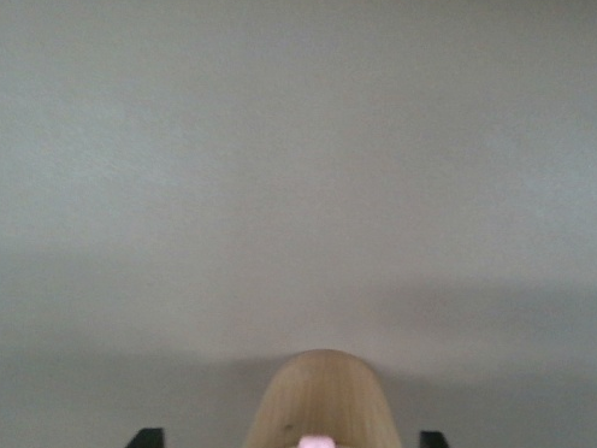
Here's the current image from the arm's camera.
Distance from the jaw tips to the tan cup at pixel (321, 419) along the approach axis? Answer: 3.8 centimetres
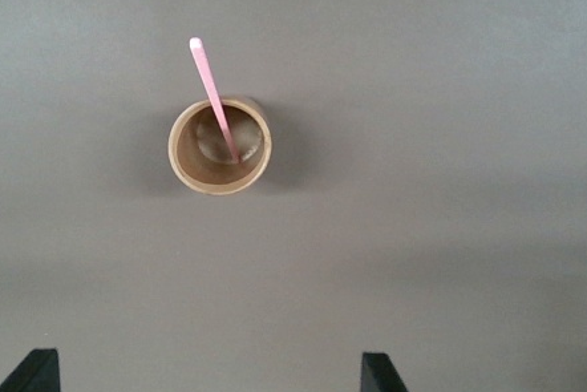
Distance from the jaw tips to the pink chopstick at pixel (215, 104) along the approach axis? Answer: 24.1 centimetres
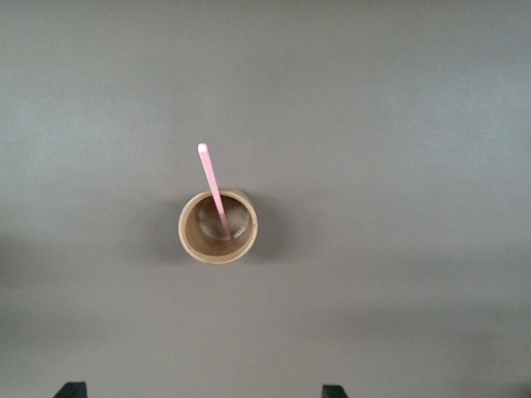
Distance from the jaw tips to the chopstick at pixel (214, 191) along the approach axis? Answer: 24.4 centimetres
